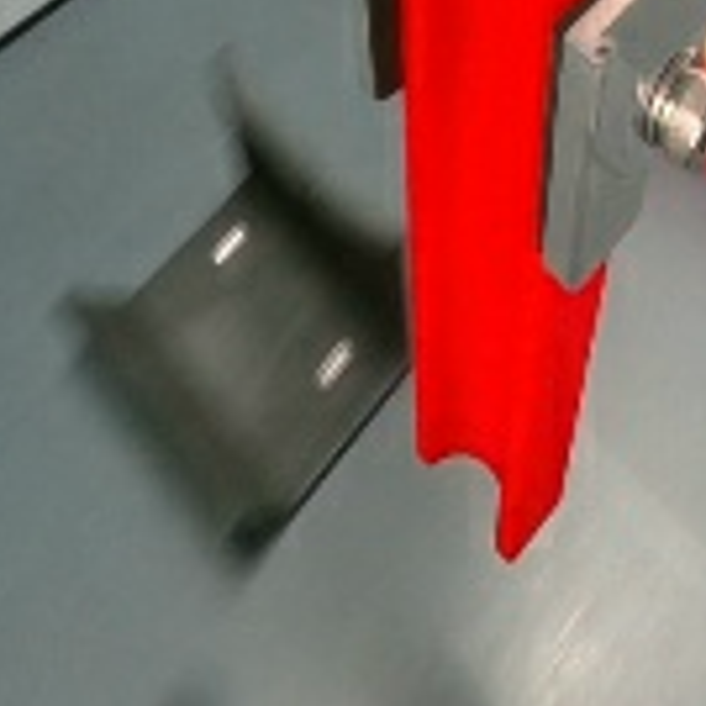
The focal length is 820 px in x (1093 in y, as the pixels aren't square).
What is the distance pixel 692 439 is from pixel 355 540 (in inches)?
6.02

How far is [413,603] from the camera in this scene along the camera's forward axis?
34.3cm

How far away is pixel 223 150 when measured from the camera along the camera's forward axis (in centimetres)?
45.1

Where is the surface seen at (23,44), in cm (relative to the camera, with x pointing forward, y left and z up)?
(50.2, 19.2, 13.7)

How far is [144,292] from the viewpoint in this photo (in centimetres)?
41.0

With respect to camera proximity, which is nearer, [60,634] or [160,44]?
[60,634]

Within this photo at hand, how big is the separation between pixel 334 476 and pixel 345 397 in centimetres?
2.7

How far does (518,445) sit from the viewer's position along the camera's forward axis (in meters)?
0.18

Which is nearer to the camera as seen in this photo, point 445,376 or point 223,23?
point 445,376

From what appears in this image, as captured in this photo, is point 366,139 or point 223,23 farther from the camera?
point 223,23

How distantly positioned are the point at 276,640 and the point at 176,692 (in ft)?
0.14

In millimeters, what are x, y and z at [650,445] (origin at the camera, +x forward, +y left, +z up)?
(356, -133, -31)

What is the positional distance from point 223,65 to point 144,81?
0.12 m

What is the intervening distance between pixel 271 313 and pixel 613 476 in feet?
0.55

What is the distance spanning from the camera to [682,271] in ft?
1.27

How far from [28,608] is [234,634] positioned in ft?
0.29

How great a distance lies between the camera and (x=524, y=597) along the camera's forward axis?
33.8 cm

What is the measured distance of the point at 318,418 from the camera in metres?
0.37

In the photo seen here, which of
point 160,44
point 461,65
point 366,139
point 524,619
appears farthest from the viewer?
point 160,44

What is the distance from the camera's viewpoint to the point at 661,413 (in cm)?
36.1

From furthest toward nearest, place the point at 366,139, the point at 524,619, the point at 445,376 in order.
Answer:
the point at 366,139 → the point at 524,619 → the point at 445,376

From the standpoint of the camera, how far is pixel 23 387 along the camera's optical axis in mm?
406

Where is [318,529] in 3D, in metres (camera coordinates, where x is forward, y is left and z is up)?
(0.360, 0.014, -0.057)
